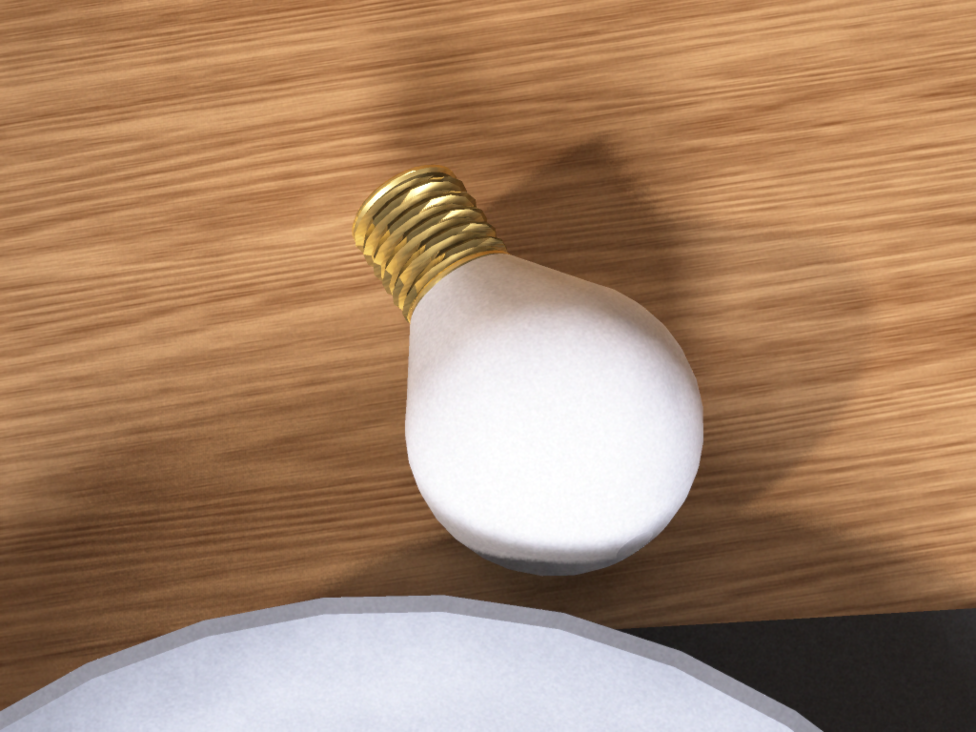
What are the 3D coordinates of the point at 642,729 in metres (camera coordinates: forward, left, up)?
(0.281, -0.027, -0.063)

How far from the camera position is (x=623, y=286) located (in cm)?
35.8

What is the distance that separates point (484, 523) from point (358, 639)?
31 millimetres

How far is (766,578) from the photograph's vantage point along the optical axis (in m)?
0.33

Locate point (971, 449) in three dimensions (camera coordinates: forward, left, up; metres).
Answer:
(0.336, -0.101, -0.017)

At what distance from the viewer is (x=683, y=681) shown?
27.2 cm

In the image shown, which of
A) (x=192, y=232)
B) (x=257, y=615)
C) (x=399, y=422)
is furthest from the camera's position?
(x=192, y=232)

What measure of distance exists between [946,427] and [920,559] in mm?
30

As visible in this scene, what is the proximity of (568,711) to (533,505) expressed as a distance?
0.120 feet

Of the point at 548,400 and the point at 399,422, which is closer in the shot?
the point at 548,400

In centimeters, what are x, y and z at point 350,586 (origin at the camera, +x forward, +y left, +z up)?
(33.0, 2.8, -4.5)

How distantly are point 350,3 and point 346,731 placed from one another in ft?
0.61

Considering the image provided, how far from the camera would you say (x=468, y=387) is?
0.29 m

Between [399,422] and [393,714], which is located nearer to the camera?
[393,714]

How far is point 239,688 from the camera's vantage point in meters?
0.28

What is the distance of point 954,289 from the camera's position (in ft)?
1.16

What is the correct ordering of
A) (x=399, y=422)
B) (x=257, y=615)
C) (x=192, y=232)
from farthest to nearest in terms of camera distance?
(x=192, y=232) > (x=399, y=422) > (x=257, y=615)

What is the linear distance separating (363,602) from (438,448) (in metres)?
0.03

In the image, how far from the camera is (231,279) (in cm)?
36.4

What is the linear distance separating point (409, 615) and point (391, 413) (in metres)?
0.08

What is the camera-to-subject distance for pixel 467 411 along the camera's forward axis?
289 mm

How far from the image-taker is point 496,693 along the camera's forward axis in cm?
28.6
